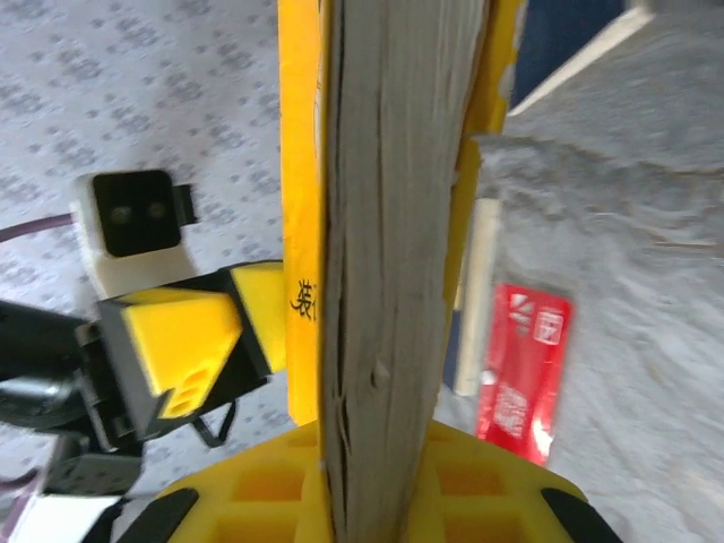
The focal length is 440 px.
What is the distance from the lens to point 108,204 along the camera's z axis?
207 millimetres

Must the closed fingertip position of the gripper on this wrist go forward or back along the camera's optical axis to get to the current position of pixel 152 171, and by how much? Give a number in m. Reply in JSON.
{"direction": "forward", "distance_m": 0.128}

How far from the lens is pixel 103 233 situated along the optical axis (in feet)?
0.680

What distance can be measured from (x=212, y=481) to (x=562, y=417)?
316 mm

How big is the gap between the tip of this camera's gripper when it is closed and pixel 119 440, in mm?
159

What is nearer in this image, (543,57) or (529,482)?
(529,482)

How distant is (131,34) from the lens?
1.942ft

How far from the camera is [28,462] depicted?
606mm

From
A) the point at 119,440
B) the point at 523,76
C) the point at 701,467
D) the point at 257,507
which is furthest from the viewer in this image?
the point at 523,76

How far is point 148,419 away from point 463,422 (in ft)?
1.102

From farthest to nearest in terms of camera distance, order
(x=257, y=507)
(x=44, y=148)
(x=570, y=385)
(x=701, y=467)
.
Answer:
(x=44, y=148) → (x=570, y=385) → (x=701, y=467) → (x=257, y=507)

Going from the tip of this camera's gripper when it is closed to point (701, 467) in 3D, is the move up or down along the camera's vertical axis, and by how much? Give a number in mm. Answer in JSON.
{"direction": "down", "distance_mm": 70}

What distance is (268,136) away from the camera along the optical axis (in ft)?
2.234

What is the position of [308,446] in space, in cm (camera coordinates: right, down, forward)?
(-1.0, 3.1, 7.8)

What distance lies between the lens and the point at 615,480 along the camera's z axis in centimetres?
28.0

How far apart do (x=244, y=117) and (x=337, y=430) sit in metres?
0.680

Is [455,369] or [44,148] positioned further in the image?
[44,148]

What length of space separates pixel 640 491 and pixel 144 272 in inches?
12.29

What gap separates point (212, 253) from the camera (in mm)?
688

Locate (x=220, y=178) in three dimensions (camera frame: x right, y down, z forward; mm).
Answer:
(-218, -143, 670)

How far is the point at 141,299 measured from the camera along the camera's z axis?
173mm

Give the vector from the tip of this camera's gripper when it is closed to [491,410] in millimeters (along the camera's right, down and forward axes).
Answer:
(111, 86, 294)

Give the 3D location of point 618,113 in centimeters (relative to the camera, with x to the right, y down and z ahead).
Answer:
(17.4, -10.8, 29.9)

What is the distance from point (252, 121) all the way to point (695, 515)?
2.167ft

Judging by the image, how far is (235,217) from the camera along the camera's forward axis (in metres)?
0.689

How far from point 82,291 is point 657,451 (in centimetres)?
69.9

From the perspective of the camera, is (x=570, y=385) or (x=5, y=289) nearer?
(x=570, y=385)
